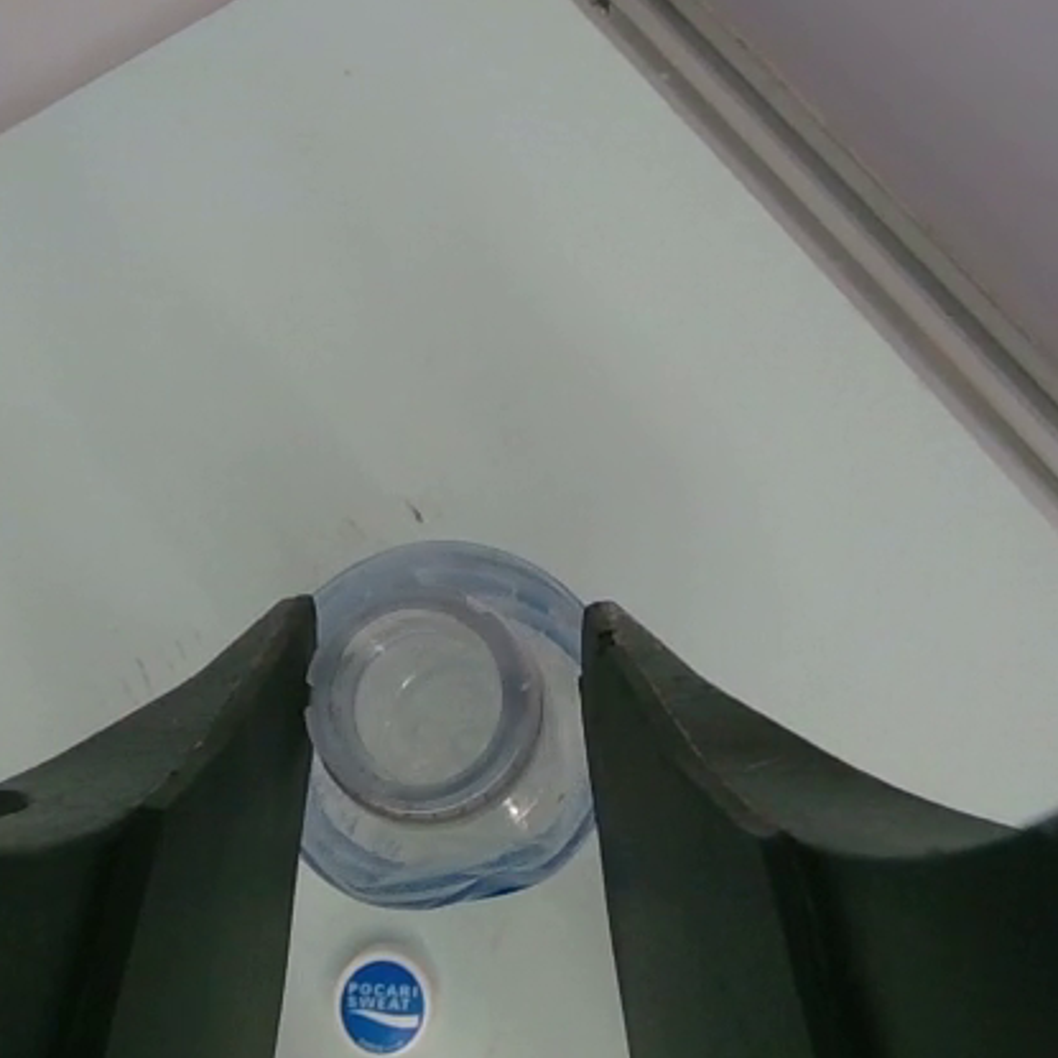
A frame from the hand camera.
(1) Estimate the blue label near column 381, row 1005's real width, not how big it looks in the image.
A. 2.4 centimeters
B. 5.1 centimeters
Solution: A
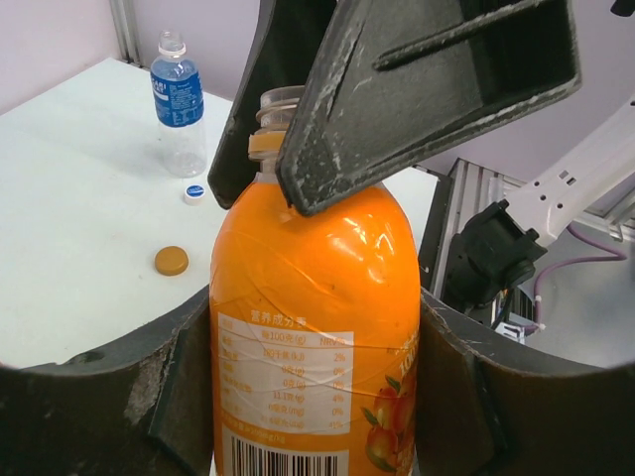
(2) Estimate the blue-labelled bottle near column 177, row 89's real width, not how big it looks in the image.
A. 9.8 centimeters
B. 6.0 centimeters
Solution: B
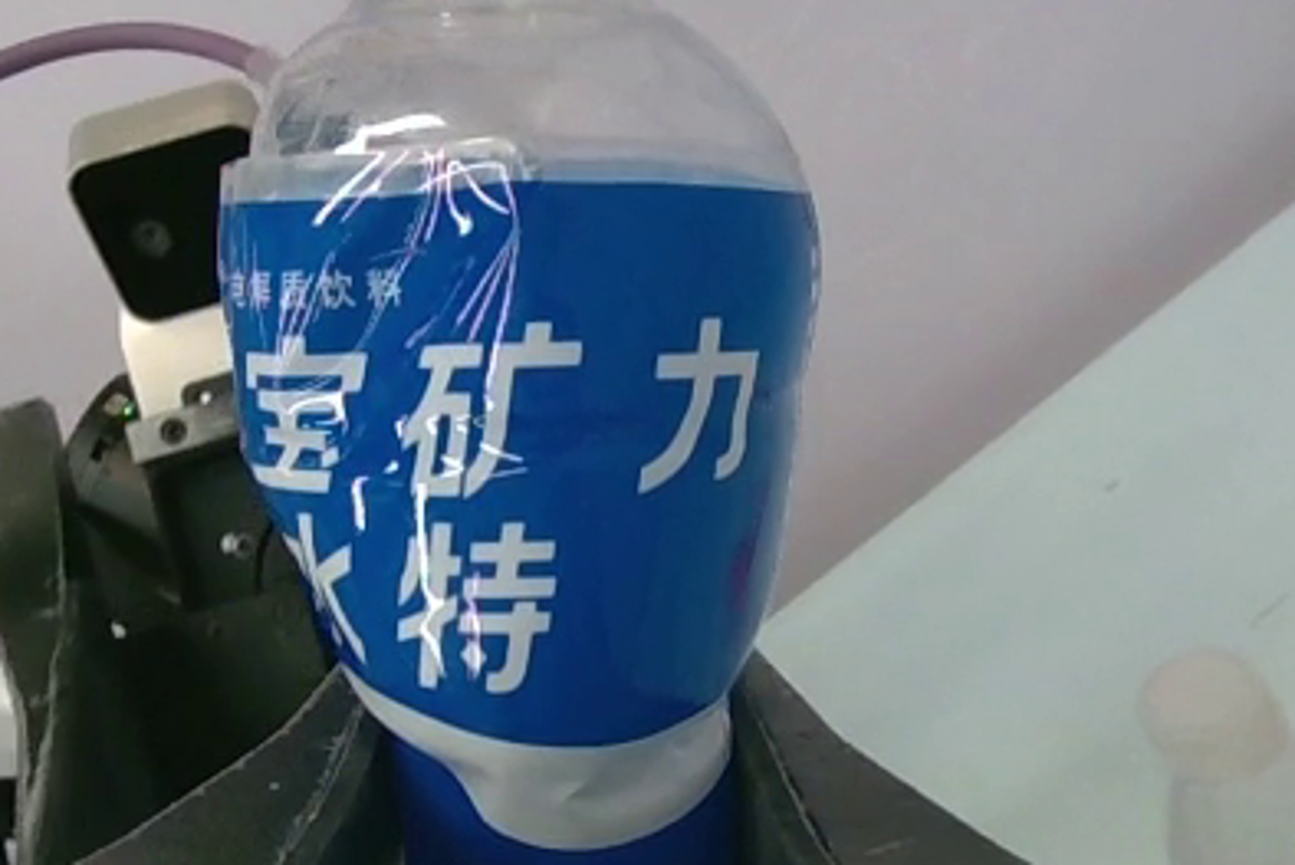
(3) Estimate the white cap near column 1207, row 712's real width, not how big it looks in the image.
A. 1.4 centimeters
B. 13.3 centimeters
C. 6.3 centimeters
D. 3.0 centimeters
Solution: D
